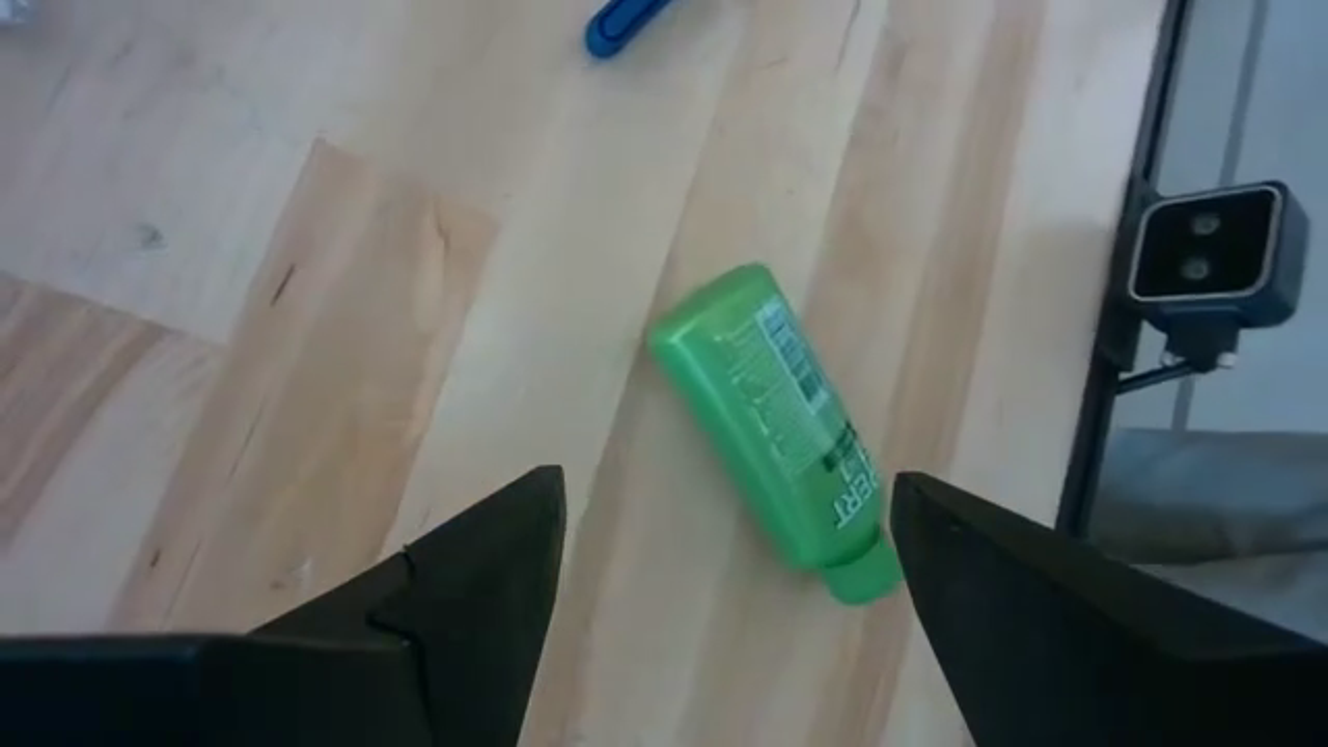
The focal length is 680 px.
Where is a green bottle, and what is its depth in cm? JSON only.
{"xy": [731, 349], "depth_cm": 16.7}
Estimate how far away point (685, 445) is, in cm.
18.9
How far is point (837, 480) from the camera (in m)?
0.179
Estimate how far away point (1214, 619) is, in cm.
6.1
